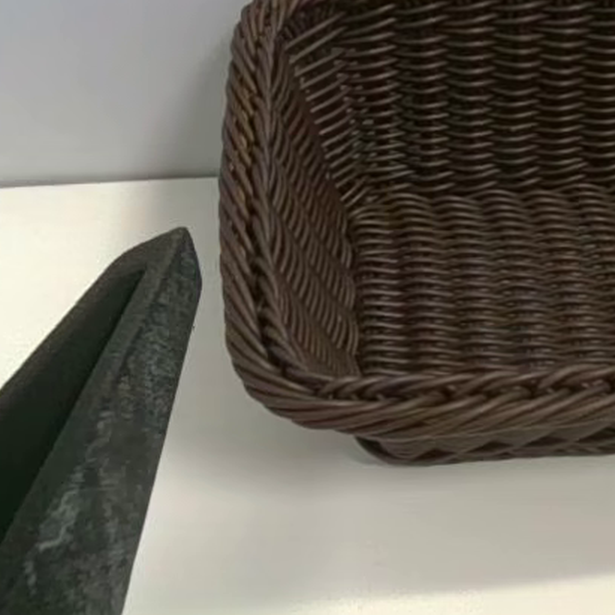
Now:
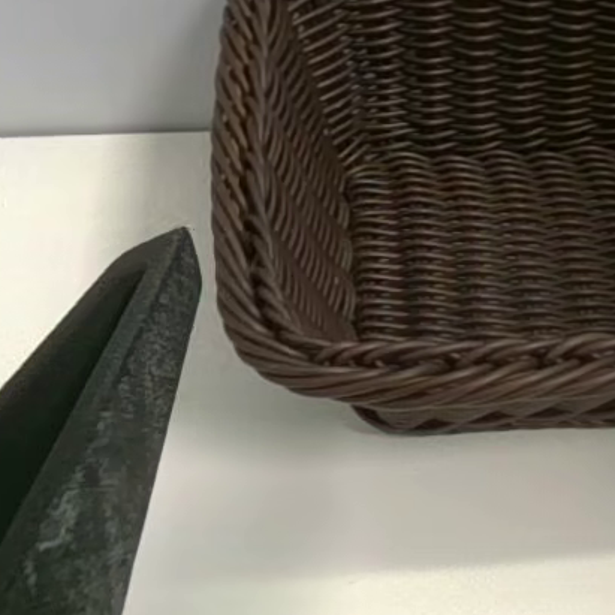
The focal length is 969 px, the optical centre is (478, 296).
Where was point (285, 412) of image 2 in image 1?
[290, 445]
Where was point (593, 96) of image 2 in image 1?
[584, 136]
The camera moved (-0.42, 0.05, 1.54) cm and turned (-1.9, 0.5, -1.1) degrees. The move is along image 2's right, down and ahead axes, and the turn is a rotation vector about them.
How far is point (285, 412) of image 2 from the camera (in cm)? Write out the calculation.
Match in image 1: (290, 445)
Lens distortion: small
With the camera's turn undone = (290, 445) rotated by (1.9, -0.5, 1.1) degrees = (280, 409)
Disparity in x = 280 - 285 = -5 px, too small to triangulate
Estimated depth ≈ 35.2 cm
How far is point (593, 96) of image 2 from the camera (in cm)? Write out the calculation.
Match in image 1: (584, 136)
Lens distortion: small
With the camera's turn undone = (584, 136) rotated by (1.9, -0.5, 1.1) degrees = (579, 105)
Disparity in x = 579 - 593 = -14 px
Pixels from centre = 579 - 478 = 101 px
Depth = (focal length * move right - pixels from centre * move ahead) / disparity = (969 * (-0.42) - 101 * 1.54) / (-14) = (-406.98 - 155.54) / (-14) = -562.52 / (-14) = 40.2 cm
